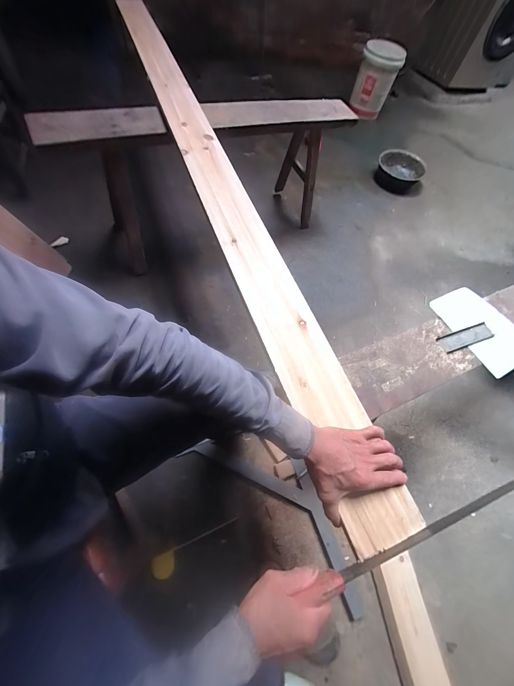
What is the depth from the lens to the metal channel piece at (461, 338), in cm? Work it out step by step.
Edge pixels: (441, 346), (489, 329)
True span parallel to the image plane ≈ 11.8 cm
Span in pixels = √((489 − 441)² + (346 − 329)²) = 51 px
Focal length ≈ 240 px
Distance = focal length × true span ÷ span in pixels = 240 × 11.8 ÷ 51 = 55.5 cm
